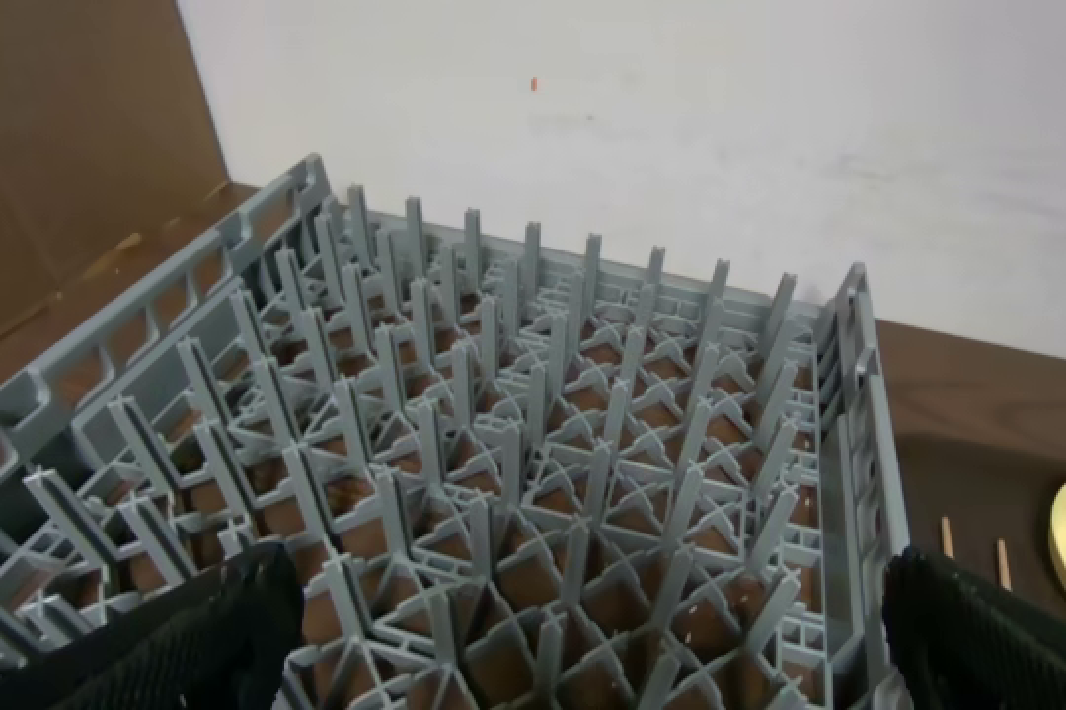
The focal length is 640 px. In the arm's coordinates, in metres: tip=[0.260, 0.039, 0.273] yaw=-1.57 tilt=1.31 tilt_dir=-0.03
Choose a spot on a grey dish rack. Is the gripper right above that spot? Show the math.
Grey dish rack: pixel (522, 454)
Spot straight below the gripper: below the picture
Error right in the picture ≈ -0.016 m
Error up in the picture ≈ 0.225 m
Picture right, in the arm's axes = (cos(yaw), sin(yaw)) = (cos(-1.57), sin(-1.57)) = (0.001, -1.000)
Picture up, in the arm's axes = (-sin(yaw), cos(yaw)) = (1.000, 0.001)
Move = error right * picture right + error up * picture up = -0.016 * (0.001, -1.000) + 0.225 * (1.000, 0.001) = (0.225, 0.016) m
New position = tip + move = (0.260, 0.039) + (0.225, 0.016) = (0.485, 0.055) m
Length of the move = sqrt(0.225^2 + 0.016^2) = 0.226 m
Lined up (within 0.02 m)? 0.226 >= 0.02, so no
